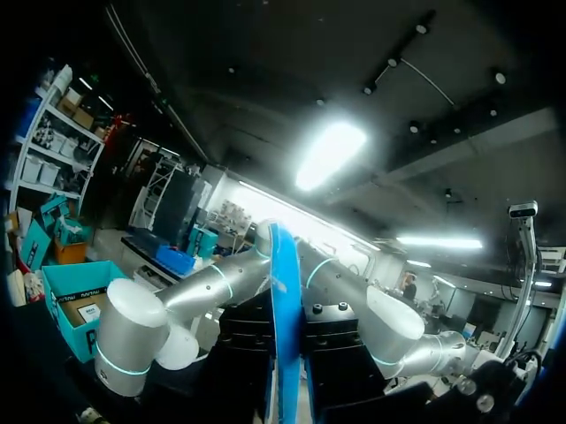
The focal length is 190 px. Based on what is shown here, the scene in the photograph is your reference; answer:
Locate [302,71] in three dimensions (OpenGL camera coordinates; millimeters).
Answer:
(133, 1528, -1492)

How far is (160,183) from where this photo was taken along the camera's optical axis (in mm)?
3131

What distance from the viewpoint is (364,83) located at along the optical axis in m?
1.325

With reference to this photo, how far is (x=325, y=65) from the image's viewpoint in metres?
1.325

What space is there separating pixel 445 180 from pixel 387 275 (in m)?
3.468

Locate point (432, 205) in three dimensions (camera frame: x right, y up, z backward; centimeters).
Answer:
(244.5, 22.0, -248.9)

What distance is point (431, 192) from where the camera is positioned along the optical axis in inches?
88.80

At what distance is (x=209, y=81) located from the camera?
6.585 feet

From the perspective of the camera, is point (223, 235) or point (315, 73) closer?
point (315, 73)

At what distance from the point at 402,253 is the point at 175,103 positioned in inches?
251.51

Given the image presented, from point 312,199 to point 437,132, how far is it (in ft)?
11.464

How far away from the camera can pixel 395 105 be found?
1374mm

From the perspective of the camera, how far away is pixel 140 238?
1263mm

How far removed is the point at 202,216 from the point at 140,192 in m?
2.348

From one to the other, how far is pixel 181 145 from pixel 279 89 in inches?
119.62

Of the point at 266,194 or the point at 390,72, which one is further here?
the point at 266,194

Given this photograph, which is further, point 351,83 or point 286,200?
point 286,200

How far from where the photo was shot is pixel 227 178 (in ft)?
15.343

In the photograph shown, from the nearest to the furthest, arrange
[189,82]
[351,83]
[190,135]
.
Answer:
[351,83] < [189,82] < [190,135]

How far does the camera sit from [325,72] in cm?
141.1

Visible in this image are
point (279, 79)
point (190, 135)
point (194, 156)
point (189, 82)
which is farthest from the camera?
point (194, 156)

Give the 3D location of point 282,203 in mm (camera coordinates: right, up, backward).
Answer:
(-167, 373, -4747)

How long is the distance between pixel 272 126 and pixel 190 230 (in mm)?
1936
